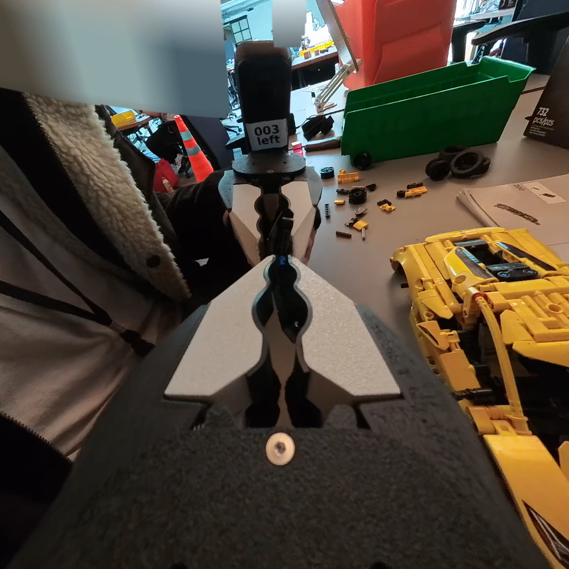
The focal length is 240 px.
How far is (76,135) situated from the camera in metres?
0.196

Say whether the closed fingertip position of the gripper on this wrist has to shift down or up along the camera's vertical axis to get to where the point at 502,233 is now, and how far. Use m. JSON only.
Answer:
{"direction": "up", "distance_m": 0.032}

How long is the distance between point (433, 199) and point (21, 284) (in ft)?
1.608

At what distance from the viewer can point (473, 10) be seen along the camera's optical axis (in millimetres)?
2592

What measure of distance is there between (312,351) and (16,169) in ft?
0.860

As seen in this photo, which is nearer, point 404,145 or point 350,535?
point 350,535

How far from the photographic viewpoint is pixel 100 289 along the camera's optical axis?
0.245m

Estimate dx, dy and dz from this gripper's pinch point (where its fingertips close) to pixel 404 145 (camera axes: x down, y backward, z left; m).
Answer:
(-0.260, -0.319, -0.237)

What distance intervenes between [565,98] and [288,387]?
0.581 metres

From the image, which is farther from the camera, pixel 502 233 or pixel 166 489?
pixel 502 233

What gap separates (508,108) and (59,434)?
2.369 ft

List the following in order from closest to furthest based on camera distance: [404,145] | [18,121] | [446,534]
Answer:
[446,534] → [18,121] → [404,145]

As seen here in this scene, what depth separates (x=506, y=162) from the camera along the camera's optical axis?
1.277 ft

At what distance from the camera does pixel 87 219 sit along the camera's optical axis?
22.2 centimetres

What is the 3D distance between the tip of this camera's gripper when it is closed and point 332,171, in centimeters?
42.3

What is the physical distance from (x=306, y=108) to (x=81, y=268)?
1.148 metres

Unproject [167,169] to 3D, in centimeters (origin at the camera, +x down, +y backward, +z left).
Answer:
(-138.1, -287.8, 140.6)

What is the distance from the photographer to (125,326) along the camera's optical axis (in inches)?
10.02

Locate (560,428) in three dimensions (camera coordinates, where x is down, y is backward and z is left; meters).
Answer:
(0.075, -0.125, -0.145)

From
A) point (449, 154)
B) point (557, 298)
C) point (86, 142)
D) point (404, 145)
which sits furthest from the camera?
point (404, 145)

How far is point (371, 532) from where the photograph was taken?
39mm

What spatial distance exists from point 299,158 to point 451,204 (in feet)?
0.836

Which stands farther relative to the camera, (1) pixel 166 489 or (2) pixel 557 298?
(2) pixel 557 298

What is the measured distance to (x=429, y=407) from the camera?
0.061m

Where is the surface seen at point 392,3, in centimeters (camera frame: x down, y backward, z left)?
(-82.9, -70.3, -31.7)

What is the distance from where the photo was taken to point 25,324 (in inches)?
7.20

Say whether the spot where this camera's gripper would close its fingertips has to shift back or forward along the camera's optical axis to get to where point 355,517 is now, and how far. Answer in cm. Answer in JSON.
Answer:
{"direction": "back", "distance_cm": 11.1}
